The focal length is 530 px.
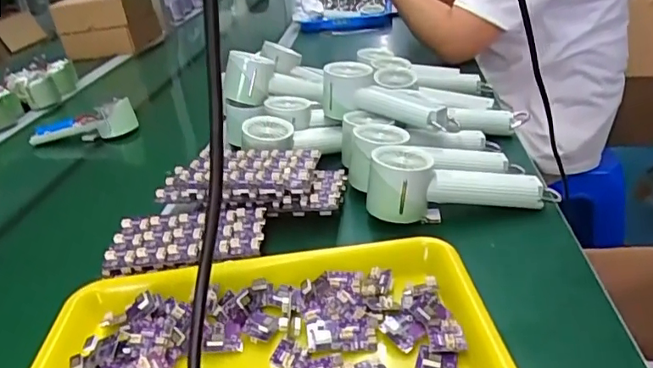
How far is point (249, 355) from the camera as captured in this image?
0.402m

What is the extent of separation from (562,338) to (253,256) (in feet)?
0.856

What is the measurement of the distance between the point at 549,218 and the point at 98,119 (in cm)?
67.5

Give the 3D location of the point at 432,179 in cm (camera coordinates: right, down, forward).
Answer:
(10.7, -0.5, 53.0)

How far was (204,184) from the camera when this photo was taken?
1.814 ft

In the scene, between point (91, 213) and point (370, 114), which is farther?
point (91, 213)

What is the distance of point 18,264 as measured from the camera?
876 millimetres

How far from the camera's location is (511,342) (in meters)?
0.407

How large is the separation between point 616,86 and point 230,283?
0.909 meters

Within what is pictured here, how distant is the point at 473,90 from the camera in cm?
79.6

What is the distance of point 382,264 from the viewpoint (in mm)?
465

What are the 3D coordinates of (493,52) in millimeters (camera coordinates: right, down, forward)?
(305, -240, 969)

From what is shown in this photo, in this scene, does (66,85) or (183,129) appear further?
(183,129)

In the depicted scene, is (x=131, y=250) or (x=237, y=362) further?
(x=131, y=250)

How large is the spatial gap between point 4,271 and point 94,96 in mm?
373

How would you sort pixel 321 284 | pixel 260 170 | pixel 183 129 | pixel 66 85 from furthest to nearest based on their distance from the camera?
1. pixel 183 129
2. pixel 66 85
3. pixel 260 170
4. pixel 321 284

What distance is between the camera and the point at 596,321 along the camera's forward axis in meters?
0.410

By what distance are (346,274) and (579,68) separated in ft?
2.495

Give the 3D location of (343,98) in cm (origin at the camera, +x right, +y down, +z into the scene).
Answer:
(2.1, -10.4, 64.9)

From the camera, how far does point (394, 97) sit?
0.633 metres

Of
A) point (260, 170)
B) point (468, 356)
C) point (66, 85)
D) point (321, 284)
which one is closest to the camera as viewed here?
point (468, 356)

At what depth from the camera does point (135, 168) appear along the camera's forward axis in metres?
0.868

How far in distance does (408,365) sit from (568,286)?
0.531 feet
